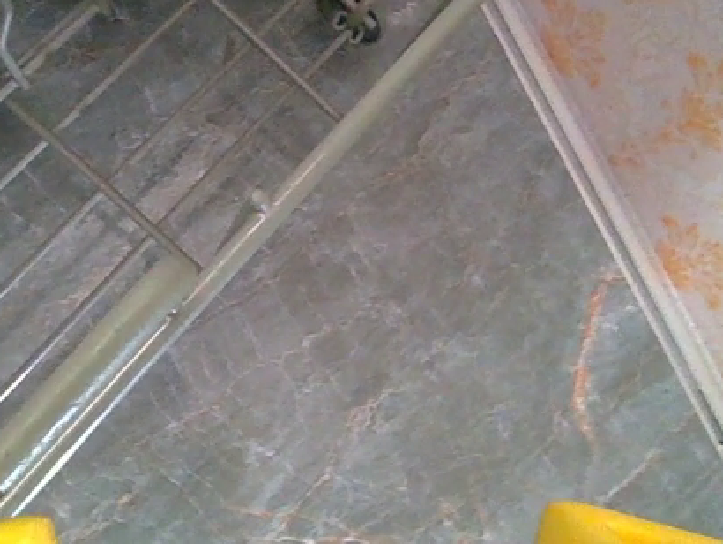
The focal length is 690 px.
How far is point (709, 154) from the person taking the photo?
36.5 centimetres

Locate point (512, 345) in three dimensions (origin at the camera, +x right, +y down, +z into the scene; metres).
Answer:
(0.070, 0.035, 0.335)

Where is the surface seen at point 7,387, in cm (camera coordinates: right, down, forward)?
(-14.3, 4.7, 26.4)

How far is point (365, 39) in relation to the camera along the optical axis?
335mm

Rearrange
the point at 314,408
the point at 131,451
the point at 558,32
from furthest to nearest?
the point at 558,32, the point at 314,408, the point at 131,451

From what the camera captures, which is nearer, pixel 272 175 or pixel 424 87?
pixel 272 175

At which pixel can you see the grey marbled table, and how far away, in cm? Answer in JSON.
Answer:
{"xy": [422, 391], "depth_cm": 31.8}

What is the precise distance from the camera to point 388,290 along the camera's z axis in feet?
1.052

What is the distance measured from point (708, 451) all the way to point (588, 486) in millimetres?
69

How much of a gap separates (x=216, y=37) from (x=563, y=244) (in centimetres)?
19.5

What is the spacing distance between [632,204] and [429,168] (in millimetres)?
150

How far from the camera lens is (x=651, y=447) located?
34.9 centimetres

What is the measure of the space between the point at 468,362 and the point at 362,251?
7.1cm

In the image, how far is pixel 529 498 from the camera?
326 millimetres

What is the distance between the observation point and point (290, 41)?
12.71 inches

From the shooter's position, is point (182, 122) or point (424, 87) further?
point (424, 87)

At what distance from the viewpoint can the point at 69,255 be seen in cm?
28.0

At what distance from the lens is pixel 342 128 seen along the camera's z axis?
0.505ft
